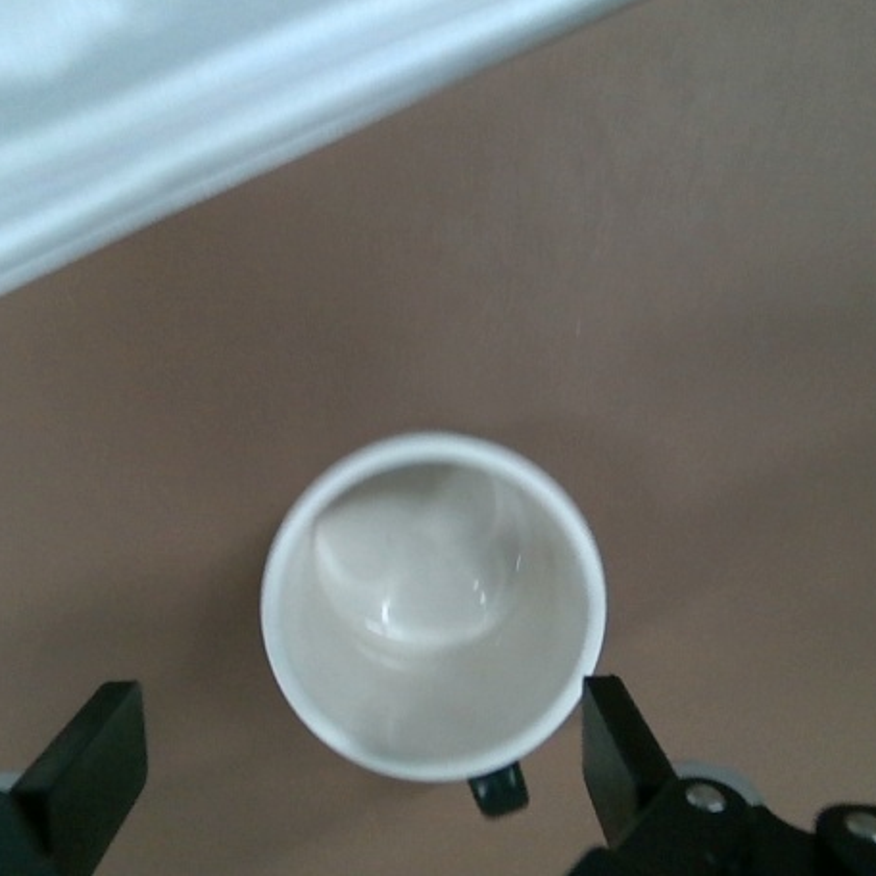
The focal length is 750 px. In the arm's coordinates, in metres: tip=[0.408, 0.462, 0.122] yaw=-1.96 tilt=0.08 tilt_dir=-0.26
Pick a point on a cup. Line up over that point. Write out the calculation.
Cup: at (435, 606)
Where the gripper would land: (387, 562)
Offset right in the picture ≈ 0.018 m
Offset up in the picture ≈ -0.017 m
Picture right, in the arm's axes = (cos(yaw), sin(yaw)) = (cos(-1.96), sin(-1.96)) = (-0.379, -0.925)
Picture up, in the arm's axes = (-sin(yaw), cos(yaw)) = (0.925, -0.379)
Move = offset right × picture right + offset up × picture up = 0.018 × (-0.379, -0.925) + (-0.017) × (0.925, -0.379) = (-0.023, -0.010) m
New position = tip + move = (0.408, 0.462) + (-0.023, -0.010) = (0.385, 0.452) m
Length of the move = √((-0.023)² + (-0.010)²) = 0.025 m
Lined up before the move (within 0.02 m)? 0.025 ≥ 0.02, so no
